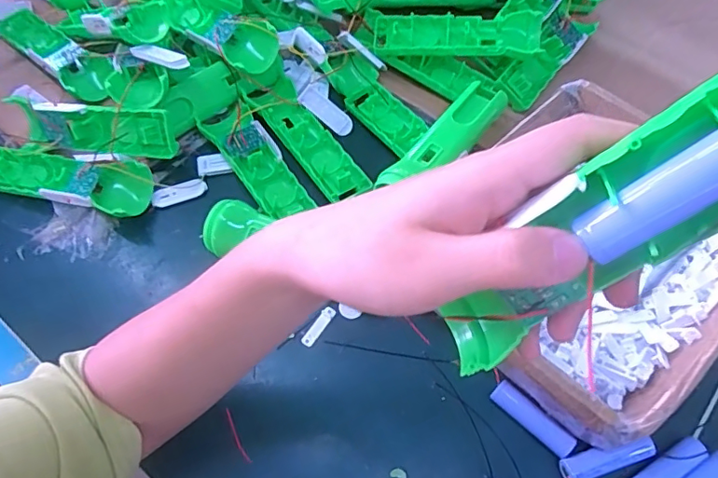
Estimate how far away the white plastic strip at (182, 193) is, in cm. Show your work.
Edges: (151, 200), (207, 186)
Real size: about 5.3 cm
Size in pixels = sqrt((207 - 151)^2 + (200 - 186)^2) = 58 px
Focal length: about 530 px
Depth = focal length * real size / size in pixels = 530 * 5.3 / 58 = 48.4 cm
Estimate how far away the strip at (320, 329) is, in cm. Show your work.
Edges: (333, 307), (304, 345)
Real size: about 3.9 cm
Size in pixels = sqrt((333 - 304)^2 + (345 - 307)^2) = 48 px
Depth = focal length * real size / size in pixels = 530 * 3.9 / 48 = 43.1 cm
